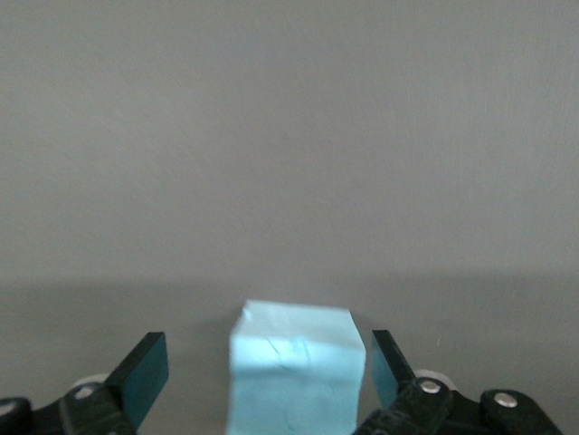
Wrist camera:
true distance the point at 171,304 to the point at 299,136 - 128 mm
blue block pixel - 295,371
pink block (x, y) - not found
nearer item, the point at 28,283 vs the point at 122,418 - the point at 122,418
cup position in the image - not visible
